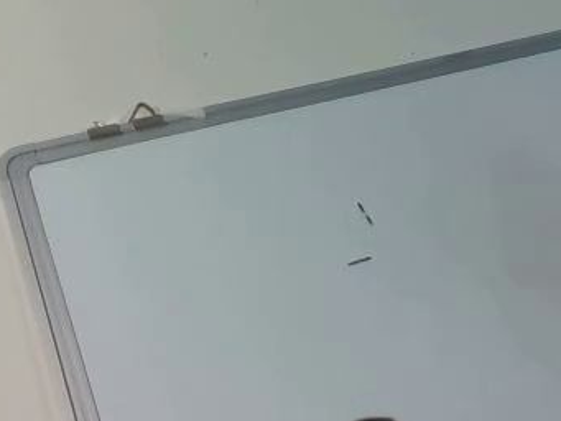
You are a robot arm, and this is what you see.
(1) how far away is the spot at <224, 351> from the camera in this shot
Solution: approximately 48.7 centimeters
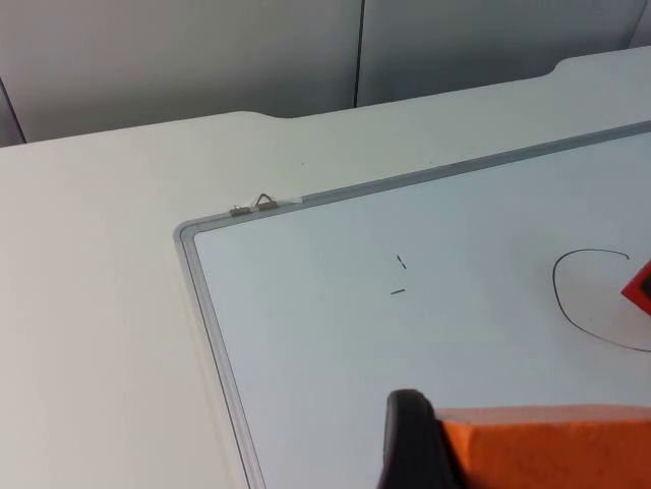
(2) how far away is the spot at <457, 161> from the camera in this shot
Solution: approximately 66.2 centimeters
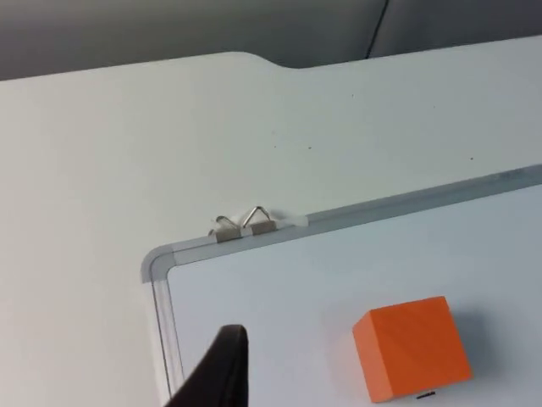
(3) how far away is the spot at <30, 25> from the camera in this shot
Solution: approximately 46.2 centimeters
